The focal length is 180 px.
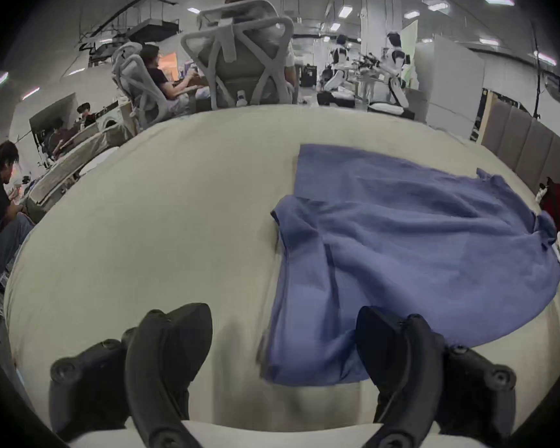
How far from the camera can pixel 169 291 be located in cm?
13.2

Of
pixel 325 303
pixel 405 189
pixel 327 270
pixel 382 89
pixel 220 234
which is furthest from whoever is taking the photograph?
pixel 382 89

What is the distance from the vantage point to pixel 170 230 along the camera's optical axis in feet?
0.602

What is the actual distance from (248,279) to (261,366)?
0.066 m

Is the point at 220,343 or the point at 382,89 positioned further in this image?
the point at 382,89

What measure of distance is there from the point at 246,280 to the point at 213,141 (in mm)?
370

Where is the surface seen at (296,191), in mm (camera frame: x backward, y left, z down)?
(-212, -19, -38)

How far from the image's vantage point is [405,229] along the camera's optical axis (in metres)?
0.183

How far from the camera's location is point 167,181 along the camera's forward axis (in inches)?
10.55

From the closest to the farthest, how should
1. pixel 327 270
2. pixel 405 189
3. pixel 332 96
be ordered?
1. pixel 327 270
2. pixel 405 189
3. pixel 332 96

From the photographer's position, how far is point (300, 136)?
1.210 ft

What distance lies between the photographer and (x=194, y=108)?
3.643 feet

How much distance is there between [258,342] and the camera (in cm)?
10.3

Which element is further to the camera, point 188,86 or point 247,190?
point 188,86

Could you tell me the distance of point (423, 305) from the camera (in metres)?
0.122

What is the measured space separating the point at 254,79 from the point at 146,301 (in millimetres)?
986

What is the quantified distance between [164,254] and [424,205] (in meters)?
0.300

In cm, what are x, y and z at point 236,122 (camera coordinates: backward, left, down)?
(-50.2, 13.3, -31.0)

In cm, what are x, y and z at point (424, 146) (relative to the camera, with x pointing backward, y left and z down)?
(-37.1, -39.3, -21.3)

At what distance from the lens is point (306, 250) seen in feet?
0.539

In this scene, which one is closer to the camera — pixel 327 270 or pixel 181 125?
pixel 327 270

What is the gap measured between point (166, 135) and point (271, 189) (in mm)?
559

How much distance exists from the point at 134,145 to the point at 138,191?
0.467 m
